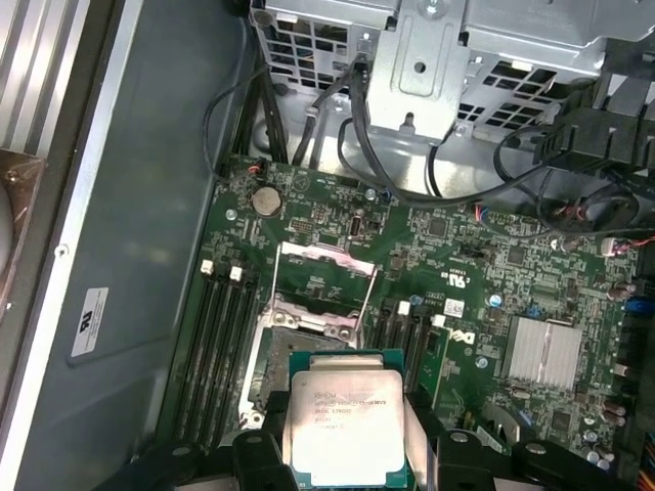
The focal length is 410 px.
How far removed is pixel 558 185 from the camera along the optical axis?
11.68 inches

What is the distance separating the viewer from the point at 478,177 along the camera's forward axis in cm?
30.5

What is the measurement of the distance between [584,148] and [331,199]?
0.156 m

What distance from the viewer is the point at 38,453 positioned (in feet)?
0.546

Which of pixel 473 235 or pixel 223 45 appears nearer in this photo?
pixel 223 45

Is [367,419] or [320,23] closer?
[367,419]

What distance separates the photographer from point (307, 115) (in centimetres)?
30.9

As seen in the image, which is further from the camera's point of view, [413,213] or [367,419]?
[413,213]

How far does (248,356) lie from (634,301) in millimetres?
272

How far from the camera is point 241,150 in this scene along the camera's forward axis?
0.309 m

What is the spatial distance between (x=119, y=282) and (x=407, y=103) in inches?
6.74

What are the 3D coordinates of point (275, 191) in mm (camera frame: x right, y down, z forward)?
(-35, -41, 287)

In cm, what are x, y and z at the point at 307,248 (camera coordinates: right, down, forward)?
(-1.2, -0.1, 28.9)

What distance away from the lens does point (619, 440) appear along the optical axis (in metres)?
0.271

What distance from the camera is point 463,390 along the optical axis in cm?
28.0

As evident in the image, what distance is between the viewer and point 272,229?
0.955 ft

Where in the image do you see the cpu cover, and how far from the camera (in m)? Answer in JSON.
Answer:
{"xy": [322, 254], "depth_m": 0.289}

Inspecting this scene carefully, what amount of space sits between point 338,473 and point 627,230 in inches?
10.27
